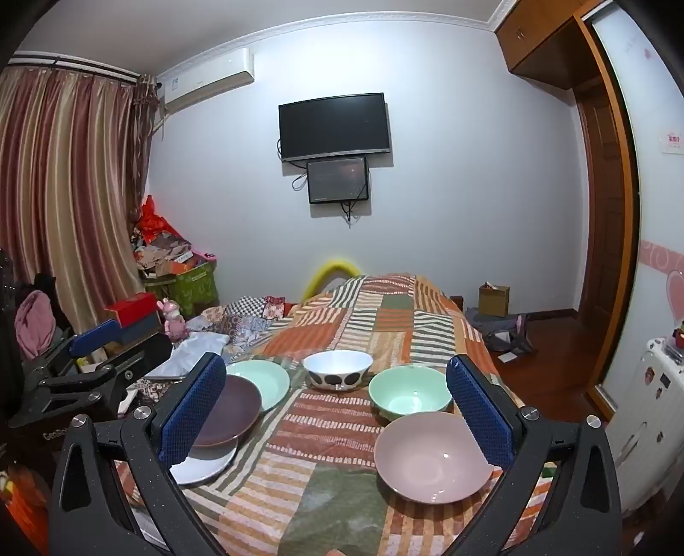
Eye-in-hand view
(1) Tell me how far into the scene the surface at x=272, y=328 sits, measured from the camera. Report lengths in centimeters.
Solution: 89.0 centimeters
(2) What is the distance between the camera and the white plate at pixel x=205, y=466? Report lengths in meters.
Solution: 0.292 meters
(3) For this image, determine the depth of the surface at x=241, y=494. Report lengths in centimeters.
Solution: 24.9 centimeters
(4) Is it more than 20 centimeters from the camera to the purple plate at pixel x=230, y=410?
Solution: Yes
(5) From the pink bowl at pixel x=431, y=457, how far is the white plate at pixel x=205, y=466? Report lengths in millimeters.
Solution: 331 millimeters
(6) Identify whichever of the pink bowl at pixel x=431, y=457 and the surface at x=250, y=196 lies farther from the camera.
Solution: The surface at x=250, y=196
